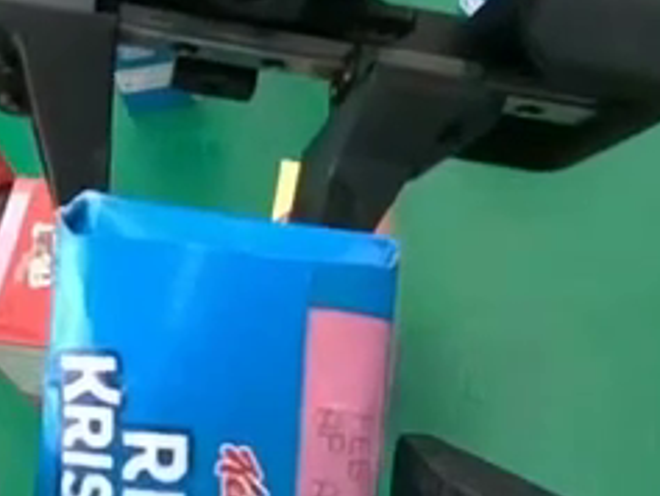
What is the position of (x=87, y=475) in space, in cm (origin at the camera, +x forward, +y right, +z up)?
(9.1, -2.5, -2.4)

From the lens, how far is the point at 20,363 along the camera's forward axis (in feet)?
1.082

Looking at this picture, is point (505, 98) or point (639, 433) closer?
point (505, 98)

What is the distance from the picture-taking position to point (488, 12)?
0.212 meters

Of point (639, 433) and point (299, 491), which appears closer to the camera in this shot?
point (299, 491)

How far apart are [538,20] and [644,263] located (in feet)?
0.868

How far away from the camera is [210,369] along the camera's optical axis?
0.315 ft

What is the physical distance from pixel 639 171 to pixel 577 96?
27.2cm

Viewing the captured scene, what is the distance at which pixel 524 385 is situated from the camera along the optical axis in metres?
0.412

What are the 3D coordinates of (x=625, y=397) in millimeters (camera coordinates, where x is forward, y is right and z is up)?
(407, 118, -63)

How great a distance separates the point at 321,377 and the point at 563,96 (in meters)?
0.127

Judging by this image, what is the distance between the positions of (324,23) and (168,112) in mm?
323

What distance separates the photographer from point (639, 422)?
40.1 cm

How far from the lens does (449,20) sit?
21.8 cm

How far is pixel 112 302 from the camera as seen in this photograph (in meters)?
0.096

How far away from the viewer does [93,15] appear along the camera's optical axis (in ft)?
0.570

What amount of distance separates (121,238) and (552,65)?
0.402 feet

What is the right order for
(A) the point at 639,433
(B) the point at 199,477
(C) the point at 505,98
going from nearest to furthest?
(B) the point at 199,477, (C) the point at 505,98, (A) the point at 639,433

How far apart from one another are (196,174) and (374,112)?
30.9 cm

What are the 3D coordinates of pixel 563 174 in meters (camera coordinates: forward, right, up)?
(0.466, 0.105, 0.034)

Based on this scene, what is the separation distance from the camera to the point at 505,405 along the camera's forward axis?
40.8 centimetres

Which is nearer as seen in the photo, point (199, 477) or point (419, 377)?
point (199, 477)

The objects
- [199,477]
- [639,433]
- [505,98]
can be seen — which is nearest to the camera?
[199,477]
